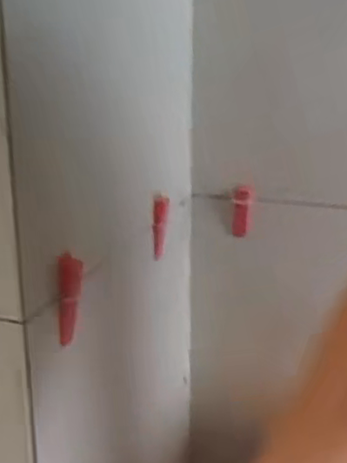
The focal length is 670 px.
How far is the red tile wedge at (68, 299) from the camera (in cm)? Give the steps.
Endpoints: (67, 252), (67, 345)
Actual size: about 8.7 cm
Size in pixels = 345 - 252 = 93 px
Distance from the camera = focal length * actual size / size in pixels = 670 * 8.7 / 93 = 62.7 cm
